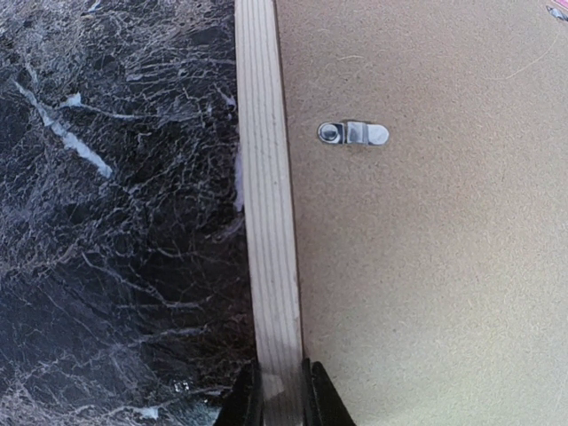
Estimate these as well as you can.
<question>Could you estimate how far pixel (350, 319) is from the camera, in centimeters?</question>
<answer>10.4 centimeters</answer>
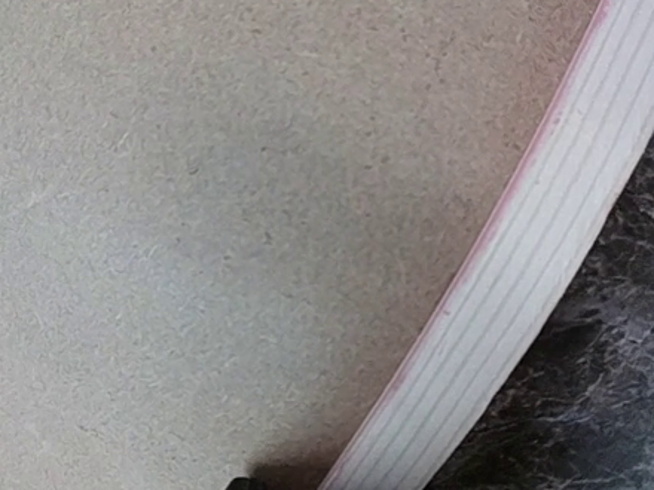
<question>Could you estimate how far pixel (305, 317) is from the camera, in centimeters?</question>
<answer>8.6 centimeters</answer>
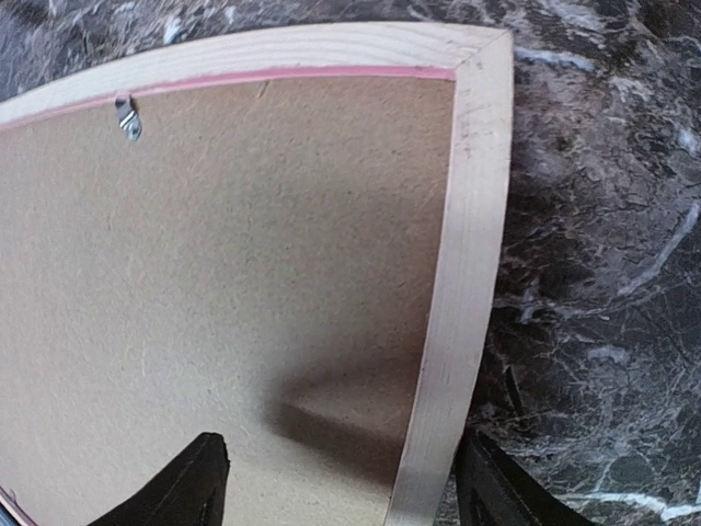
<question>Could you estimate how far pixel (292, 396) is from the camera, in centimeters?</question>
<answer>11.0 centimeters</answer>
